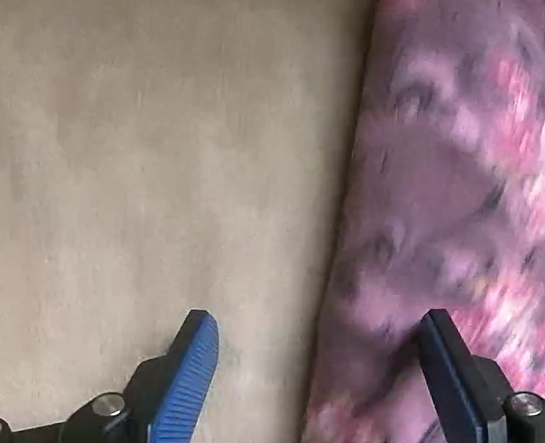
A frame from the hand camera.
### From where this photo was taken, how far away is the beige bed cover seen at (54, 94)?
about 132 mm

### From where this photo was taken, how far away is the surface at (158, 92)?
about 144 mm

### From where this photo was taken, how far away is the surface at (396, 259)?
about 129 mm

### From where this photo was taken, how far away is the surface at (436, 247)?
about 131 mm

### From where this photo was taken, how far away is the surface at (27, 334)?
about 110 mm

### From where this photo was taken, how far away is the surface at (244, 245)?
about 139 mm

